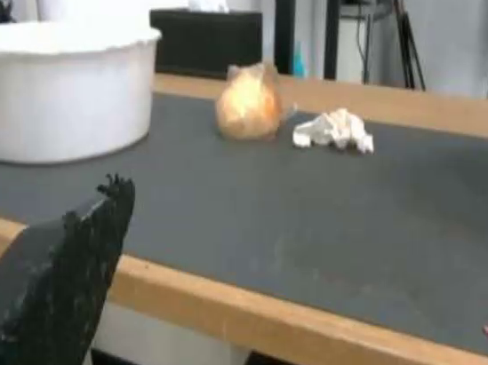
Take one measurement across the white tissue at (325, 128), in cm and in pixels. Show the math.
Real size ≈ 8.2 cm
Edge pixels: (297, 126), (366, 132)
Size in pixels = √((366 − 297)² + (132 − 126)²) = 69 px
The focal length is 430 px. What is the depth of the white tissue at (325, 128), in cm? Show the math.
Distance = focal length × real size ÷ size in pixels = 430 × 8.2 ÷ 69 = 51.1 cm
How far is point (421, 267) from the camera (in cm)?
31.4
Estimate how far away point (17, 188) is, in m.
0.411
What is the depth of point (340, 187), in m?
0.424
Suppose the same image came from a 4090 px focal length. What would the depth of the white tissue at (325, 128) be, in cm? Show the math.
Distance = focal length × real size ÷ size in pixels = 4090 × 8.2 ÷ 69 = 486.1 cm
